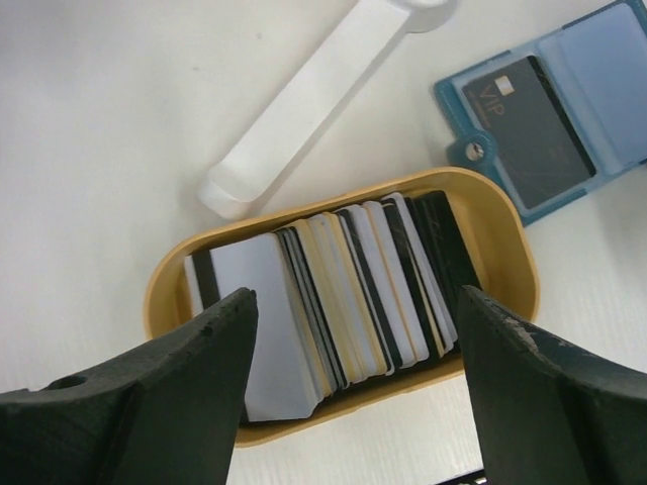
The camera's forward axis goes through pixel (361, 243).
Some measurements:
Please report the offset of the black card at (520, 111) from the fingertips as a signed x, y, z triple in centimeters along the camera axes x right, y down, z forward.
(9.9, -10.0, 11.9)
